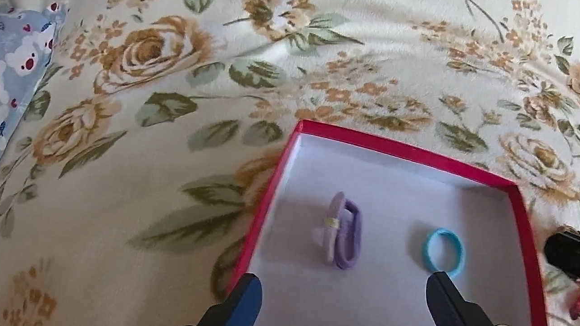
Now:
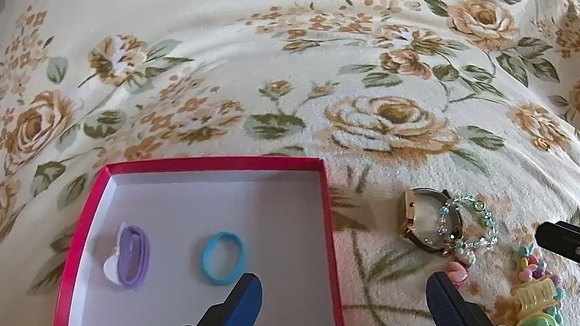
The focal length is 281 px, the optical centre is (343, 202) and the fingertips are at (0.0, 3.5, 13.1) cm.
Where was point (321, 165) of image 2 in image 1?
[516, 189]
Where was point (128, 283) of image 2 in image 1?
[347, 263]
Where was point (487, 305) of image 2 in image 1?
out of view
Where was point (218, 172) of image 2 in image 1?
[428, 168]
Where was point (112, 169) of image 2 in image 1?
[305, 128]
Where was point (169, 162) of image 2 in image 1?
[377, 142]
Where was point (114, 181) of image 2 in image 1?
[296, 140]
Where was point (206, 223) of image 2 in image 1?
[418, 215]
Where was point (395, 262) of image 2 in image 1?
[553, 280]
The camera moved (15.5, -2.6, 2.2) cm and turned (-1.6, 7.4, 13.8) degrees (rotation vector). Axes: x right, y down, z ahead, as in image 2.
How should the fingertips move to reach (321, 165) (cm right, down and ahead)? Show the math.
Same point in image 1: (516, 189)
Lens distortion: too large to triangulate
Depth by eye ≈ 25.0 cm
Right of the camera = (x - centre x) · depth / focal length = (321 - 343) · 25.0 / 281 = -2.0 cm
Down from the camera = (y - centre y) · depth / focal length = (165 - 202) · 25.0 / 281 = -3.3 cm
Offset = (right, down, depth) - fingertips = (-2.0, -3.3, 25.0) - (0.0, 3.5, 13.1) = (-2.0, -6.8, 11.9) cm
Would the fingertips close on that exact spot? no
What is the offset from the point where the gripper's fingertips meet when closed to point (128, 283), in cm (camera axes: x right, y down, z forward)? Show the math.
Same point in image 1: (347, 263)
Lens distortion: too large to triangulate
Depth by eye ≈ 16.7 cm
Right of the camera ≈ -17.2 cm
Down from the camera ≈ 6.4 cm
Offset = (right, down, depth) - fingertips = (-17.2, 6.4, 16.7) - (0.0, 3.5, 13.1) = (-17.2, 2.9, 3.6) cm
Would the fingertips close on that exact spot? no
